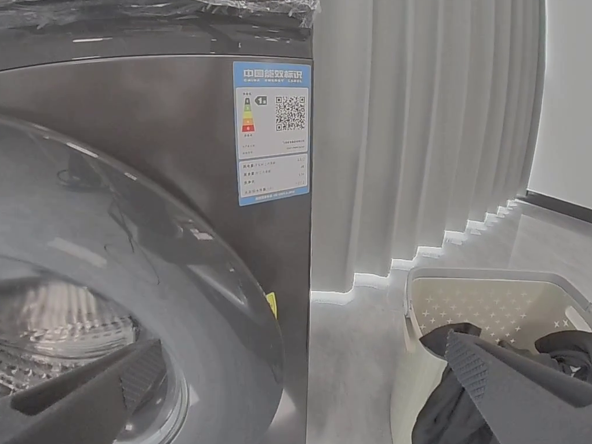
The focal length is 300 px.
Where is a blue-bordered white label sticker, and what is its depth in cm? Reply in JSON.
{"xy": [269, 94], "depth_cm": 22.2}
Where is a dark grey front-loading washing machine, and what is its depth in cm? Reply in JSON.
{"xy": [29, 127], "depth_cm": 12.3}
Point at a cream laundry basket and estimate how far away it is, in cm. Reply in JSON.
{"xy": [520, 307], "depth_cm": 56.1}
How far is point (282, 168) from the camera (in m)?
0.246
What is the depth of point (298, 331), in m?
0.315
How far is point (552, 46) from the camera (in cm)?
156.2
